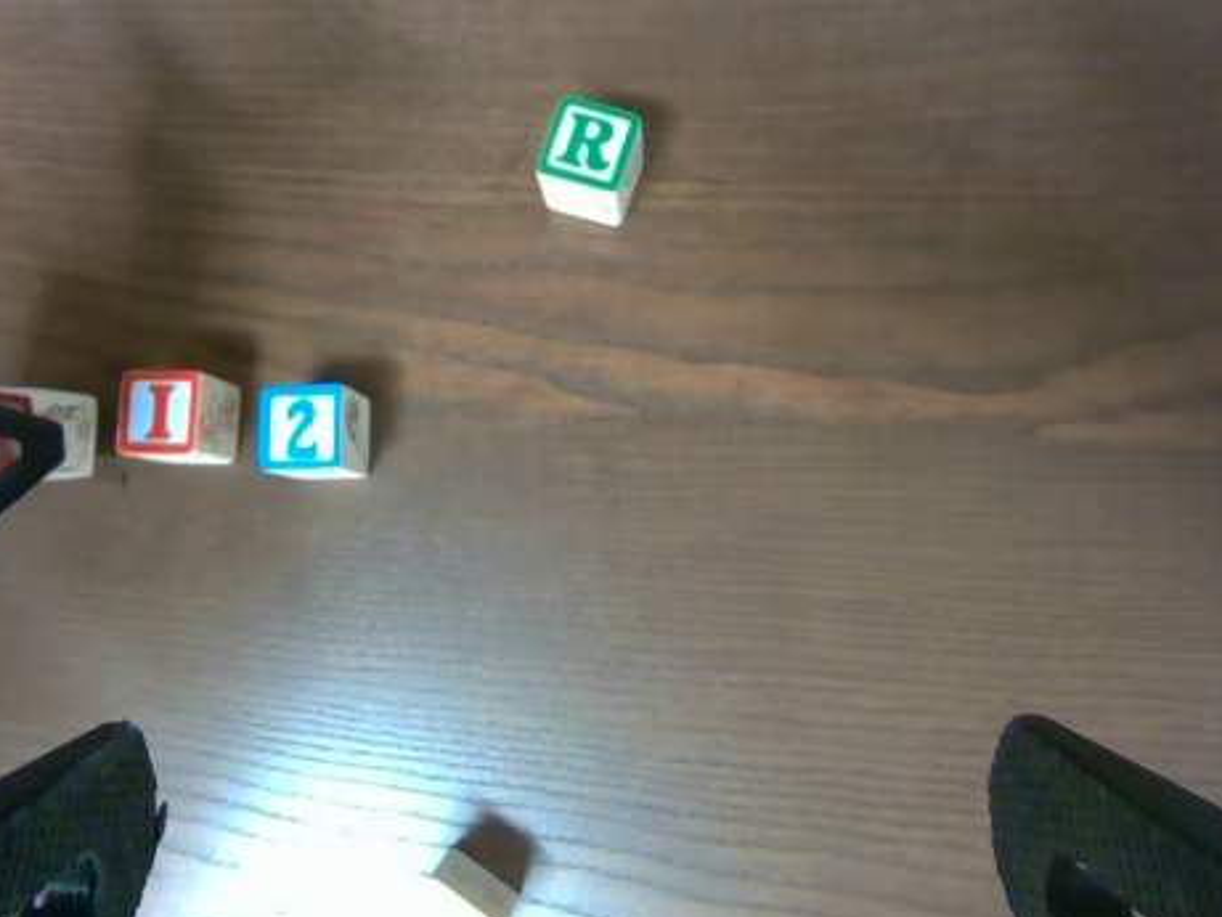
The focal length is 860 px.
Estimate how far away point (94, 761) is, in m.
0.084
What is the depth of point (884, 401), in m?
0.302
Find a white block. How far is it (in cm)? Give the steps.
Pixel: (316, 414)
Edge pixels: (314, 385), (314, 478)
Apparent span = 478 - 385 = 93 px
Physical span: about 3.2 cm
Depth = focal length * physical span / apparent span = 860 * 3.2 / 93 = 29.6 cm
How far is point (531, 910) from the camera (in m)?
0.298
